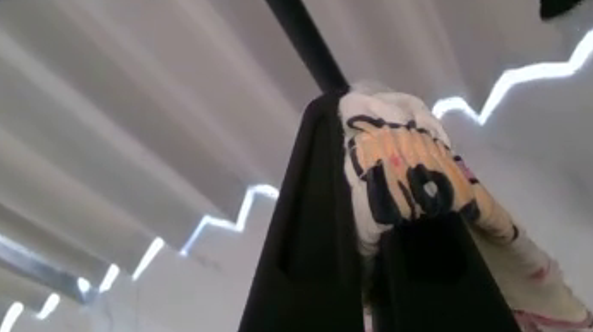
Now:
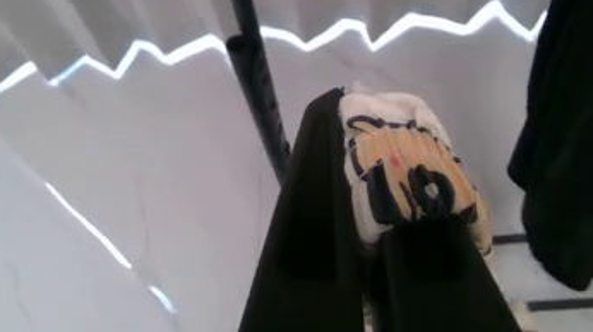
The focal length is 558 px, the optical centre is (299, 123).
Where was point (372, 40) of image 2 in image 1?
[477, 112]
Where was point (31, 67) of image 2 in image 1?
[159, 243]
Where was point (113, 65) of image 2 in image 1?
[233, 218]
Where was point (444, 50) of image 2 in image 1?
[553, 96]
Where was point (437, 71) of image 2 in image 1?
[554, 120]
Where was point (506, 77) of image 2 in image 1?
out of view
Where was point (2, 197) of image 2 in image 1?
out of view
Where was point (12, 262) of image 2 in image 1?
out of view
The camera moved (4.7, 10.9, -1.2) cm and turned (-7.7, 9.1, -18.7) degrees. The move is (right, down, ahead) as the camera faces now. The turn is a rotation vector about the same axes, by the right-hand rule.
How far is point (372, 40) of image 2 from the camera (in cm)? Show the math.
Match in image 1: (477, 112)
Lens distortion: small
Corrected for the turn = (477, 112) rotated by (7.7, -9.1, 18.7) degrees = (392, 81)
Disparity in y = 81 - 40 = 41 px
Pixels from centre = 81 - 123 = -42 px
Depth = (focal length * move down - pixels from centre * move ahead) / disparity = (558 * 10.9 - (-42) * (-1.2)) / 41 = (6082.2 - 50.4) / 41 = 6031.8 / 41 = 147.1 cm
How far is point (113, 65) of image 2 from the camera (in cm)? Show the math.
Match in image 1: (233, 218)
Lens distortion: small
Corrected for the turn = (233, 218) rotated by (7.7, -9.1, 18.7) degrees = (128, 104)
Disparity in y = 104 - 65 = 39 px
Pixels from centre = 104 - 123 = -19 px
Depth = (focal length * move down - pixels from centre * move ahead) / disparity = (558 * 10.9 - (-19) * (-1.2)) / 39 = (6082.2 - 22.8) / 39 = 6059.4 / 39 = 155.4 cm
